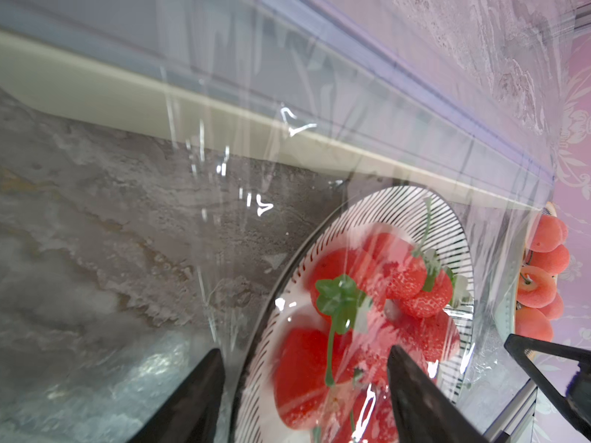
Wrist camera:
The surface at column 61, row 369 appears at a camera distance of 94 millimetres.
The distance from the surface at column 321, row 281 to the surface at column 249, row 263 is 39 millimetres.
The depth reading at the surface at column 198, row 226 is 115 millimetres.
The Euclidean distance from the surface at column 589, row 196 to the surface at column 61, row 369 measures 795 millimetres.
